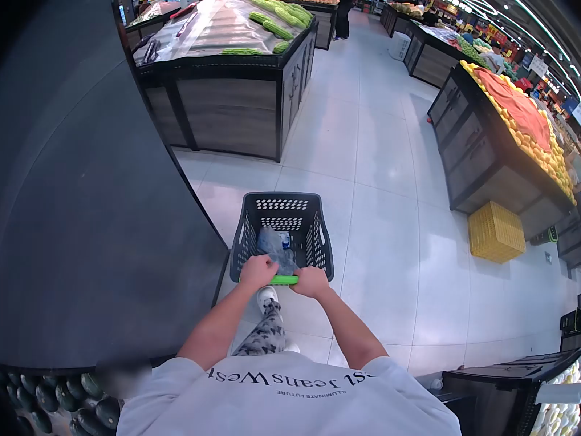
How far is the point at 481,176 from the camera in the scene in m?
1.35

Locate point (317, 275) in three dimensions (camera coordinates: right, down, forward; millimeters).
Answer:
(70, 148, 559)

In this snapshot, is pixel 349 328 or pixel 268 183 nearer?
pixel 349 328

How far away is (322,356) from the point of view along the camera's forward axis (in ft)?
3.45

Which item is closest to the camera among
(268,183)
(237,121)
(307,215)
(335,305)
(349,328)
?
(349,328)

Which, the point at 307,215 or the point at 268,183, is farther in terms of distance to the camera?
the point at 268,183

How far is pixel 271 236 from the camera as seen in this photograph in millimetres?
1363

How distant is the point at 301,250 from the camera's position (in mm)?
1393

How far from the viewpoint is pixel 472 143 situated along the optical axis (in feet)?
4.69

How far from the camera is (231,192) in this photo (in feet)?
5.80

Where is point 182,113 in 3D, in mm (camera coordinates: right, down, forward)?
(-887, -859, 1529)

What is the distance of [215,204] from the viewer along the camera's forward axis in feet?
5.84

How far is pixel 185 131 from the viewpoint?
1655mm

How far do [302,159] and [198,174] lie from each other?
88.9 centimetres

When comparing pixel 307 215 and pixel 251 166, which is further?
pixel 251 166

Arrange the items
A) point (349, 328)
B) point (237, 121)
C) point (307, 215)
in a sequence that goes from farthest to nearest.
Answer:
point (237, 121) > point (307, 215) > point (349, 328)

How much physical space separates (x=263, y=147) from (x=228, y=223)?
652mm

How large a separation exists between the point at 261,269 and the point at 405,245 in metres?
1.38

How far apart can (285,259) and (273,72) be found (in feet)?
3.70

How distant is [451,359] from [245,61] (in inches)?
101.51

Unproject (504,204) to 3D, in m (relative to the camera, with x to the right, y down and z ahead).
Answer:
(2.012, -0.168, 1.380)

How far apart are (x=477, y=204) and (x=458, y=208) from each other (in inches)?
8.61

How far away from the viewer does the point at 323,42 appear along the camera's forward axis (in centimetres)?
301.3
